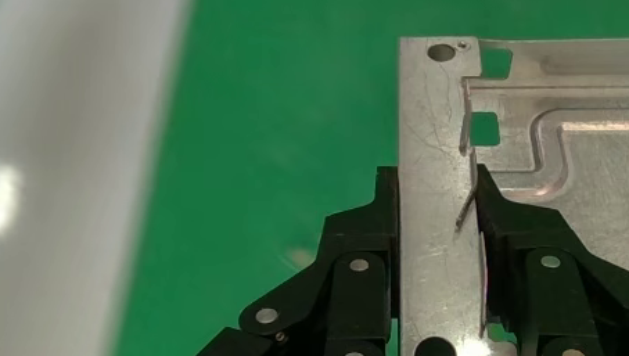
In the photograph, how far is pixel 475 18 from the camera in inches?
10.23

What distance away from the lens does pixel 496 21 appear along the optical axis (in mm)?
255

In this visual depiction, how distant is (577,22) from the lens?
241mm

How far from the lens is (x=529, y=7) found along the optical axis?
0.25 meters

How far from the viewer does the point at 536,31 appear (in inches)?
9.69

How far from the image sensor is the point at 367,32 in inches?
11.00

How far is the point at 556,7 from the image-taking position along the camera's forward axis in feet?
0.81

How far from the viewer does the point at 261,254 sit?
0.26 metres
